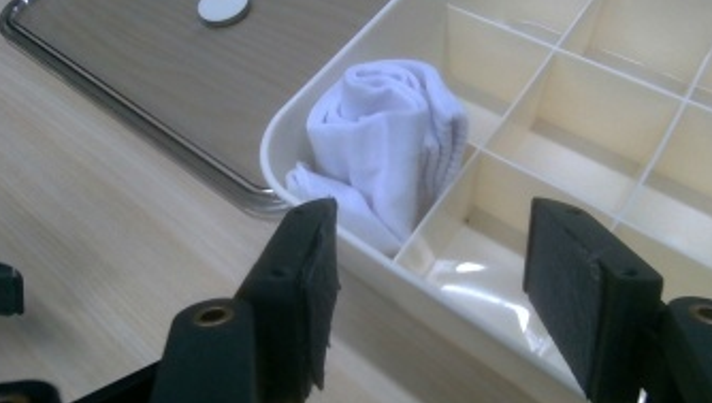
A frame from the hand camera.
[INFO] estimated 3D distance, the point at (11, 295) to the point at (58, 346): 3.7 centimetres
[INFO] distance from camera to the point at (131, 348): 22.2 centimetres
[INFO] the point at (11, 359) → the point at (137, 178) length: 10.4 centimetres
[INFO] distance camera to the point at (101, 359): 22.2 centimetres
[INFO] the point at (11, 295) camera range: 20.7 centimetres
